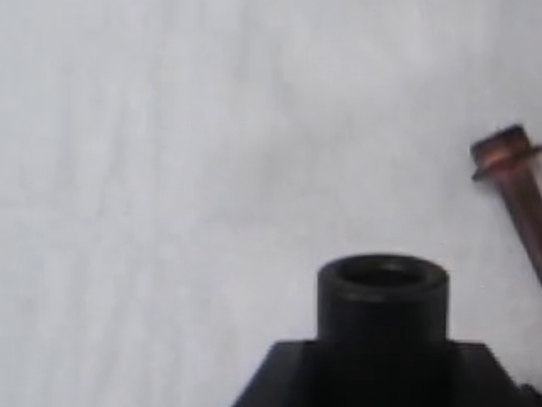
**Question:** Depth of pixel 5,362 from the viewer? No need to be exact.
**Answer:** 284 mm

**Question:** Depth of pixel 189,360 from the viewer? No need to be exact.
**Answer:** 277 mm

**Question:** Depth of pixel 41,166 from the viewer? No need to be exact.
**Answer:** 300 mm

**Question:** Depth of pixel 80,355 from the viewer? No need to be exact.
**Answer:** 282 mm

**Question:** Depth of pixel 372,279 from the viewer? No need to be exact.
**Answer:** 117 mm

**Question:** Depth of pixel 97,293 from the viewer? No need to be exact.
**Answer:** 286 mm

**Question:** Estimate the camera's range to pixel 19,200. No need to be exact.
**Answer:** 298 mm

